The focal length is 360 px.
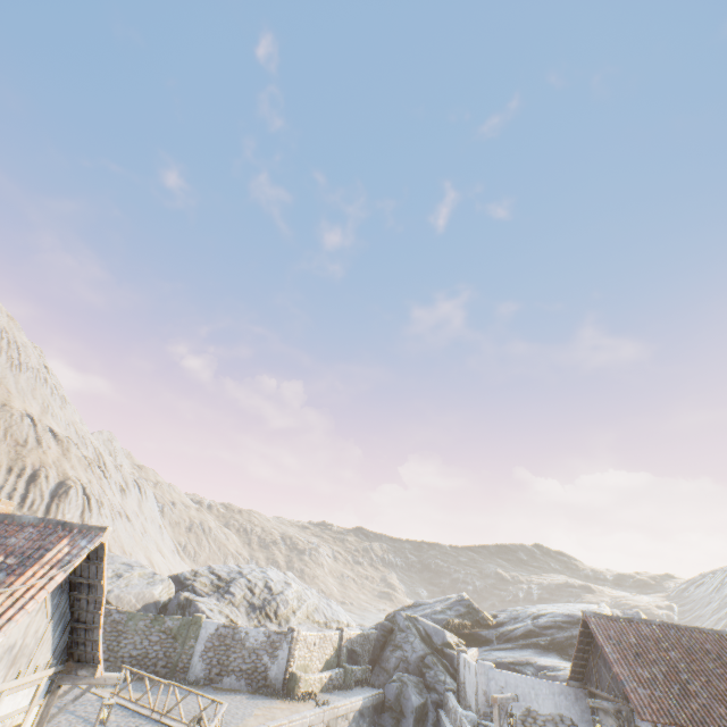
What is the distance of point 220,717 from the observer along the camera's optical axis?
531 inches

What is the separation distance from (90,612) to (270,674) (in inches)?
704

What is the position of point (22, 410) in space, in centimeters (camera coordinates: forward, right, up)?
(5712, -5364, -741)

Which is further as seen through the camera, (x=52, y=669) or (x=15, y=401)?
(x=15, y=401)

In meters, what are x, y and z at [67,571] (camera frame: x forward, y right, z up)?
(7.27, -5.92, -4.17)

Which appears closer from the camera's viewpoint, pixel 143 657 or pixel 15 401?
pixel 143 657

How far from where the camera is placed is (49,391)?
7281cm

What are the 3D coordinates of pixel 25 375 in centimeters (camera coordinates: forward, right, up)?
(6812, -6333, -224)

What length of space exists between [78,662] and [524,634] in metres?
33.1

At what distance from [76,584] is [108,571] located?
2314 cm

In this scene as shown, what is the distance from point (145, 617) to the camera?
22.2 m

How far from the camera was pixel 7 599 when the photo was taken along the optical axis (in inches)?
255

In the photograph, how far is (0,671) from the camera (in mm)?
7125

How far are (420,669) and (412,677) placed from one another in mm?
1141

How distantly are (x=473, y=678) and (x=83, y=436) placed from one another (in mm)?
82957

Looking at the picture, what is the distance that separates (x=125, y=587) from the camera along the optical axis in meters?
25.1

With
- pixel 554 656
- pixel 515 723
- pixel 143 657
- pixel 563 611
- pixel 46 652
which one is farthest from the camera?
pixel 563 611

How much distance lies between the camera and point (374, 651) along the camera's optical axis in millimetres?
28969

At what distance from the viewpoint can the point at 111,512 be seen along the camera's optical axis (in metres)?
53.9

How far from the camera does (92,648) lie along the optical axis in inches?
359

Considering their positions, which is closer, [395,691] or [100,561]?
[100,561]

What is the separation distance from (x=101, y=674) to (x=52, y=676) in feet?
3.39

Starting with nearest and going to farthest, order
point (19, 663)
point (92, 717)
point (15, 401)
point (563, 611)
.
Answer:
point (19, 663)
point (92, 717)
point (563, 611)
point (15, 401)
